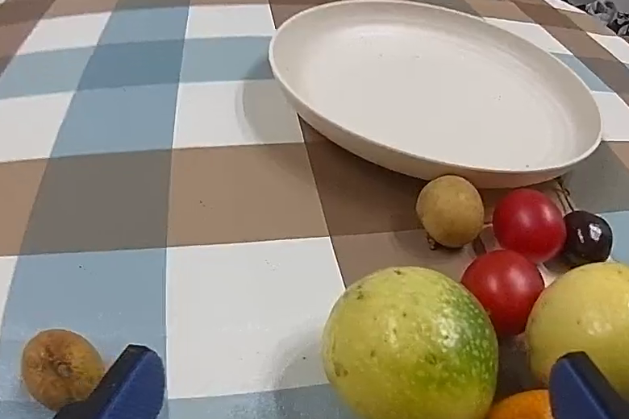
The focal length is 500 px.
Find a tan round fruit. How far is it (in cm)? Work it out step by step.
Location: (449, 211)
Edges: (444, 176), (456, 250)
Size in the image = √((456 - 444)² + (250 - 176)²) = 75 px
Real size ≈ 3.5 cm
Depth = focal length · real size / size in the image = 500 · 3.5 / 75 = 23.3 cm
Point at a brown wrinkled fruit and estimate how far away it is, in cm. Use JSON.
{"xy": [62, 368], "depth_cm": 13.6}
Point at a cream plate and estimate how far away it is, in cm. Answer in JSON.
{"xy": [431, 86], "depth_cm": 36.0}
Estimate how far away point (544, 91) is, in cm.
36.5
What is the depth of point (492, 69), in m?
0.39
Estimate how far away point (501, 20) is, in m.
0.50
